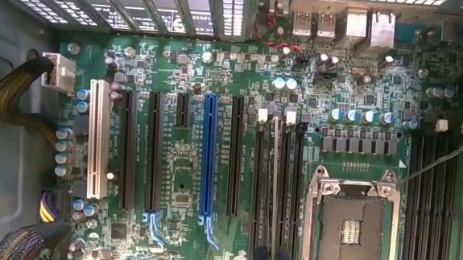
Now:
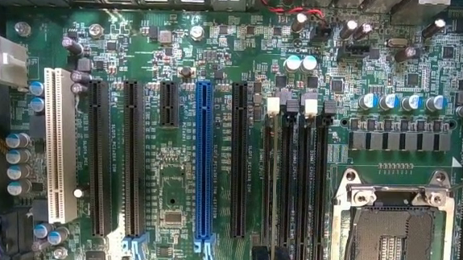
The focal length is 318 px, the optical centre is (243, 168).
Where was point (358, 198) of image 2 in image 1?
[326, 188]
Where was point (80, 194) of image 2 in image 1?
[111, 176]
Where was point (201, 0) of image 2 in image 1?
[211, 32]
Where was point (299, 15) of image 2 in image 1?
[284, 48]
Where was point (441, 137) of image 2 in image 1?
[390, 144]
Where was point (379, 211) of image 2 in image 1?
[342, 199]
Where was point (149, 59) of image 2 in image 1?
[169, 76]
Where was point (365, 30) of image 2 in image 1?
[333, 61]
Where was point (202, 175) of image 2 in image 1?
[206, 166]
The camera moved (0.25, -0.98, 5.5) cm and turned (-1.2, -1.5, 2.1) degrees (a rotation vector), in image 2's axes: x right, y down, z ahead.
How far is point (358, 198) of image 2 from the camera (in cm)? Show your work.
Match in image 1: (326, 188)
Lens distortion: small
Corrected for the turn = (326, 188) rotated by (1.2, 1.5, -2.1) degrees = (335, 178)
Shift in x = 335 - 358 = -23 px
Pixels from centre = 335 - 243 = 92 px
Depth = (focal length * move right - pixels from centre * move ahead) / shift = (318 * 0.25 - 92 * 5.5) / (-23) = (79.5 - 506) / (-23) = -426.5 / (-23) = 18.5 cm
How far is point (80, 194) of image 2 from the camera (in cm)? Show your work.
Match in image 1: (111, 176)
Lens distortion: small
Corrected for the turn = (111, 176) rotated by (1.2, 1.5, -2.1) degrees = (121, 174)
Shift in x = 121 - 80 = 41 px
Pixels from centre = 121 - 243 = -122 px
Depth = (focal length * move right - pixels from centre * move ahead) / shift = (318 * 0.25 - (-122) * 5.5) / 41 = (79.5 - (-671)) / 41 = 750.5 / 41 = 18.3 cm
